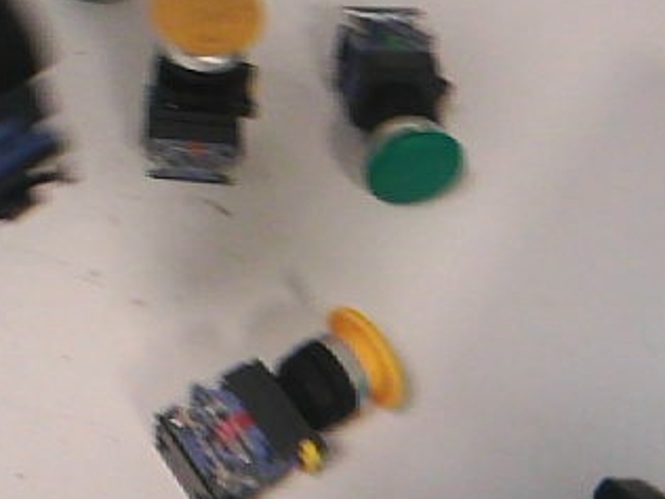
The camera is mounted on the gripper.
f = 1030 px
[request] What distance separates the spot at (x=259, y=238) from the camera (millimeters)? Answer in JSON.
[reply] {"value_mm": 399}
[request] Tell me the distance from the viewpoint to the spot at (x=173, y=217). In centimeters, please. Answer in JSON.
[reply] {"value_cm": 39.7}
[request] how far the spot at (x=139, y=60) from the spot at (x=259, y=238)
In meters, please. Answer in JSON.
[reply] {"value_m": 0.099}
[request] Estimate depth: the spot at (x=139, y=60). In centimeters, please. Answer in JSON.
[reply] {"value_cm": 43.6}
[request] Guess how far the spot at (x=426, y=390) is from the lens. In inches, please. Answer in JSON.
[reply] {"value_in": 14.8}
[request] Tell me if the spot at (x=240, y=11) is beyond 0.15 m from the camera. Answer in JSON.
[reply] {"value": true}
